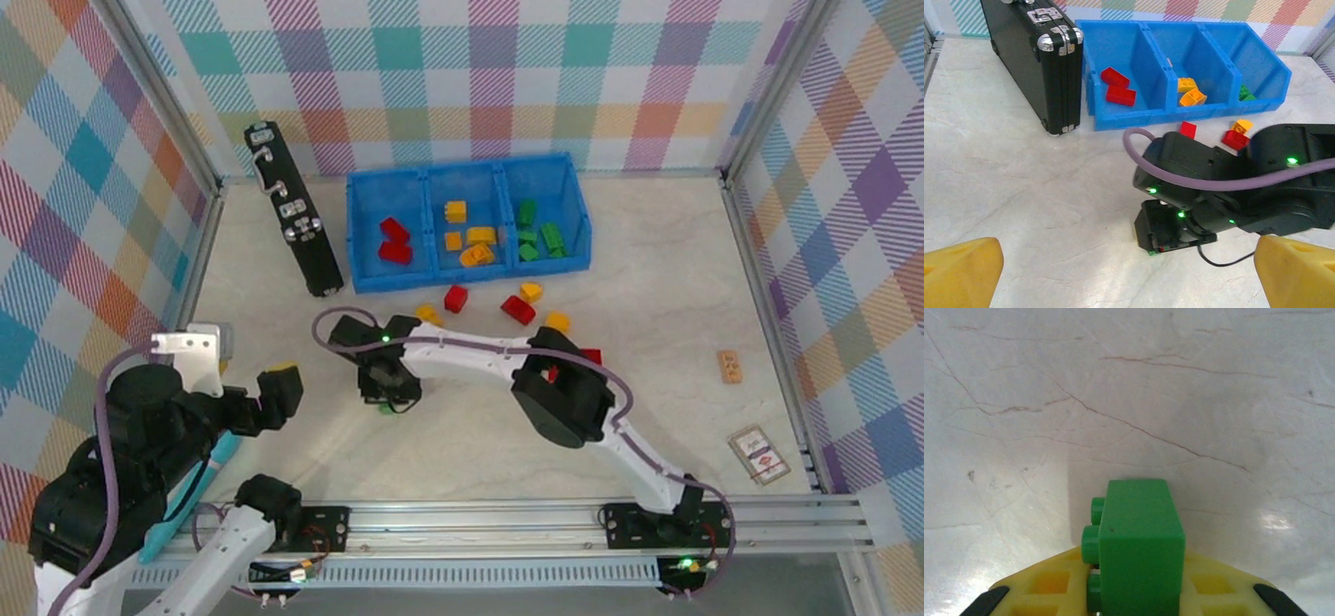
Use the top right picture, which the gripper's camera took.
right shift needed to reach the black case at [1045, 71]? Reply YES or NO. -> NO
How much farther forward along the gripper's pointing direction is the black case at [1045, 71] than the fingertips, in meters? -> about 0.301 m
